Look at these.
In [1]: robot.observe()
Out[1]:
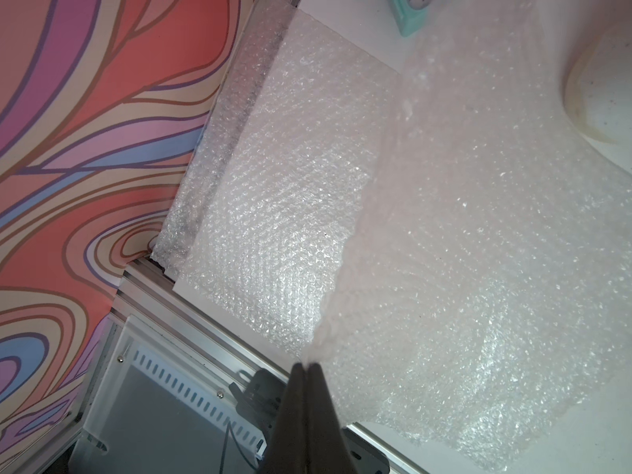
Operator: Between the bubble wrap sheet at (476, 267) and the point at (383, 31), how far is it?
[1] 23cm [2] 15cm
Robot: 1
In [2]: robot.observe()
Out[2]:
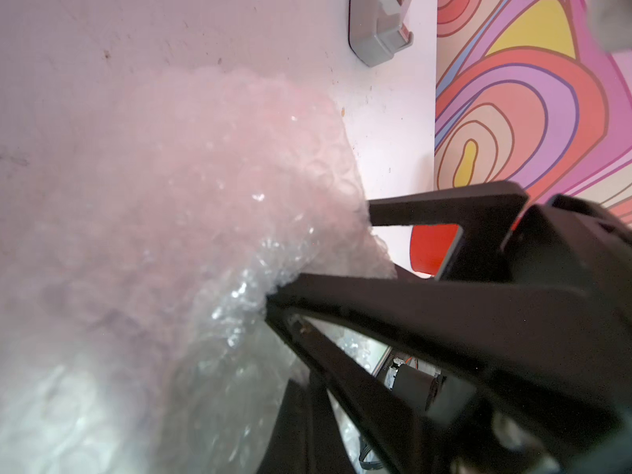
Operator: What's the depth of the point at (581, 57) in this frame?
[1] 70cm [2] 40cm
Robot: 2
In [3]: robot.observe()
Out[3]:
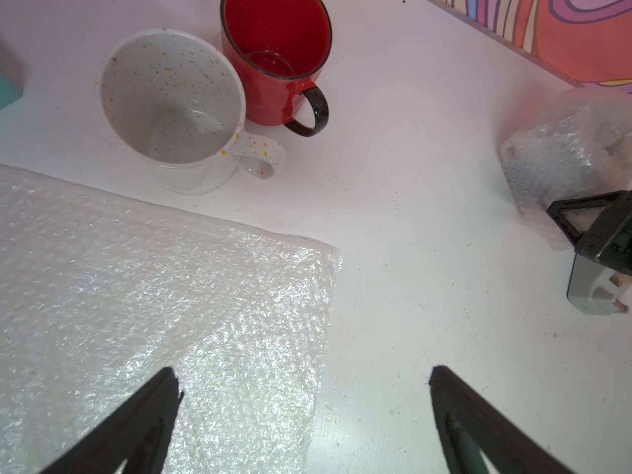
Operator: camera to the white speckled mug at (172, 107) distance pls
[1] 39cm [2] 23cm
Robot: 2
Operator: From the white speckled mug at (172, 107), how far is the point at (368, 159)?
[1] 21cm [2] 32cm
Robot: 1
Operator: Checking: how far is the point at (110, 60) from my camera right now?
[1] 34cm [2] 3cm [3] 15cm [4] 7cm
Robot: 3
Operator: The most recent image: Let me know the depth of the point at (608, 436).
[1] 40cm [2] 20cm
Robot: 1
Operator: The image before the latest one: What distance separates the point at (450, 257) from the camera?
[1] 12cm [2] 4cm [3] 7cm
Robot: 1
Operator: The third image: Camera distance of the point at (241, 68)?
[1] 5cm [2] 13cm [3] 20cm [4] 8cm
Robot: 3
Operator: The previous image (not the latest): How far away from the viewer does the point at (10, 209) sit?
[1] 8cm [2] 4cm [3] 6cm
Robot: 1
